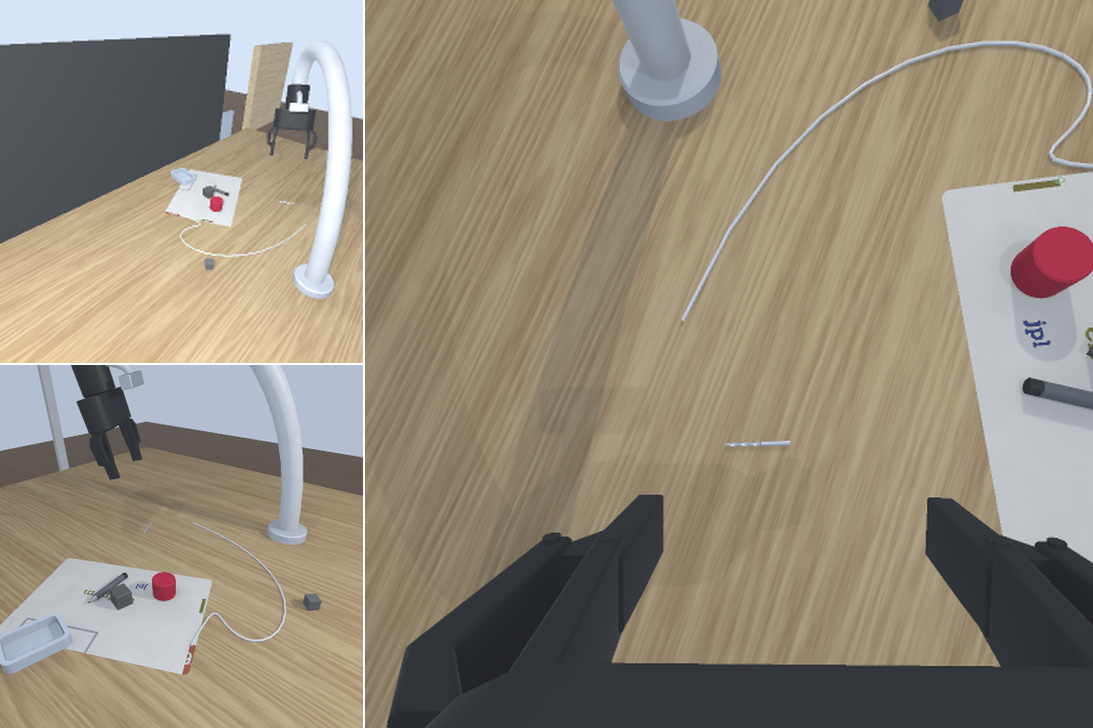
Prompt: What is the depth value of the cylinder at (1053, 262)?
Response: Its depth is about 25.8cm.

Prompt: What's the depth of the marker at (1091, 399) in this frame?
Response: It's 25.9cm away.

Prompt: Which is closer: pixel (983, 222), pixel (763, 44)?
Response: The closer one is pixel (983, 222).

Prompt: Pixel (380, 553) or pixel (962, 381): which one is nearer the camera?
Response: pixel (962, 381)

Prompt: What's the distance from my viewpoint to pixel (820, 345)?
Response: About 31.4cm from the camera.

